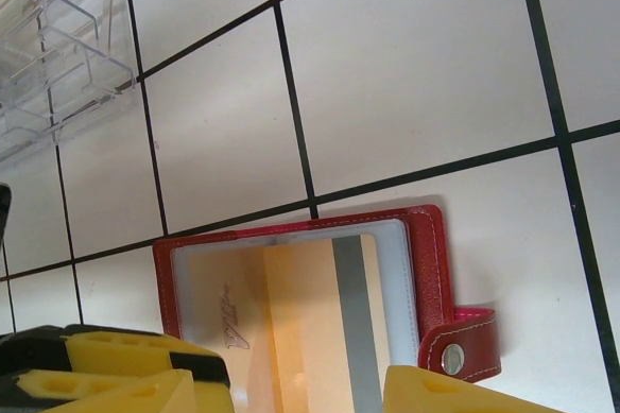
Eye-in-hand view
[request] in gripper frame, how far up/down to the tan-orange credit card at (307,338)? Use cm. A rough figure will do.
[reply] Down 5 cm.
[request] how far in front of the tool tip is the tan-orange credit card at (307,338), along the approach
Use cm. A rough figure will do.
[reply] Around 8 cm.
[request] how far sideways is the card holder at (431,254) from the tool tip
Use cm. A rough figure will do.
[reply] Right 6 cm.
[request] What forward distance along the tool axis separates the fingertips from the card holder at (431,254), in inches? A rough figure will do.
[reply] Around 3 in.
